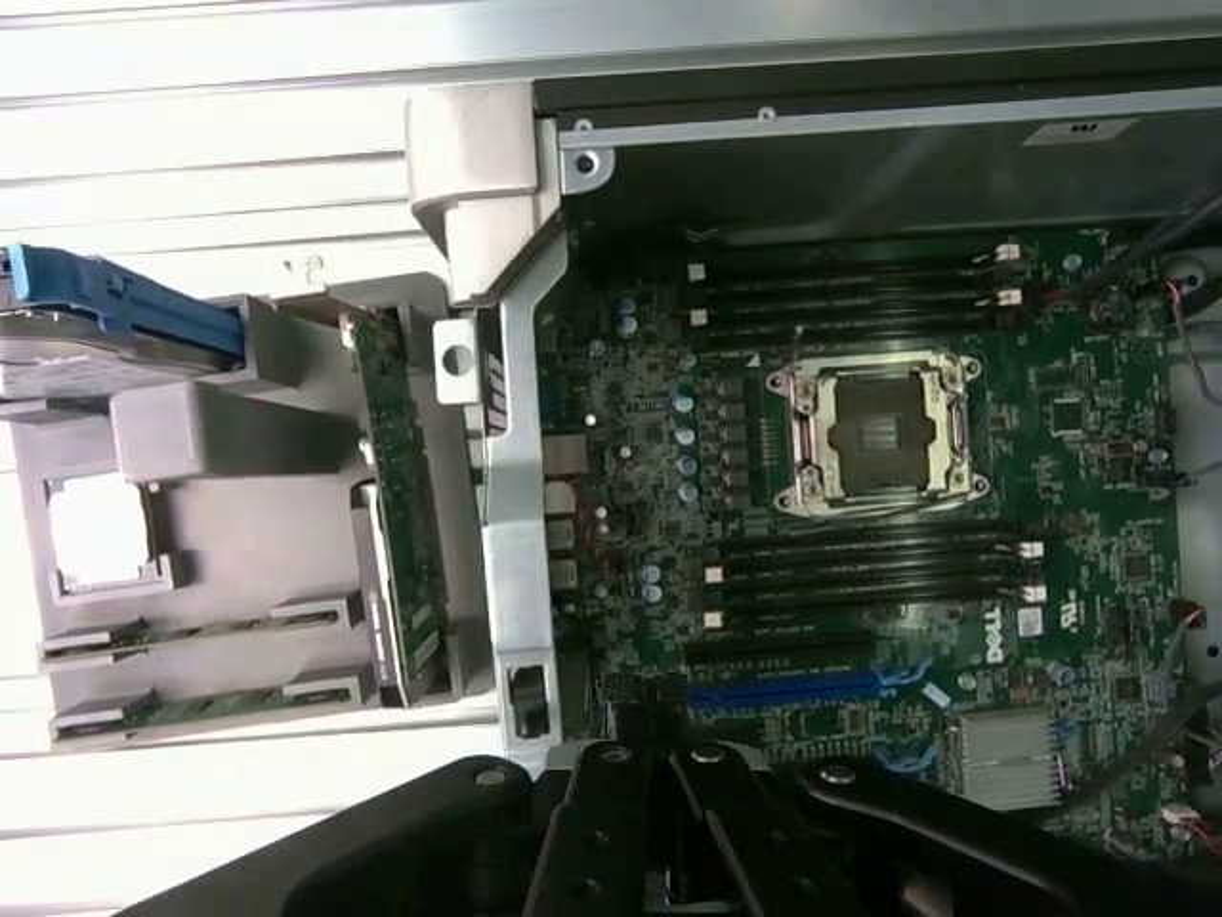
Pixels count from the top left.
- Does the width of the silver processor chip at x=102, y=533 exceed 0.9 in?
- Yes
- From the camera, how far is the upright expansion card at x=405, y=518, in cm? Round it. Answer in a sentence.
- The upright expansion card at x=405, y=518 is at a depth of 31 cm.
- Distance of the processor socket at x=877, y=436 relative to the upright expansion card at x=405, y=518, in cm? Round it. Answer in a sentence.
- A string stretched from the upright expansion card at x=405, y=518 to the processor socket at x=877, y=436 would measure 22 cm.
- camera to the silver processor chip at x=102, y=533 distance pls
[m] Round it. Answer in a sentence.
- The silver processor chip at x=102, y=533 is at a depth of 0.35 m.
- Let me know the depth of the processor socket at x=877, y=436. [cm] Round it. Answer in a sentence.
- The processor socket at x=877, y=436 appears at a camera distance of 35 cm.
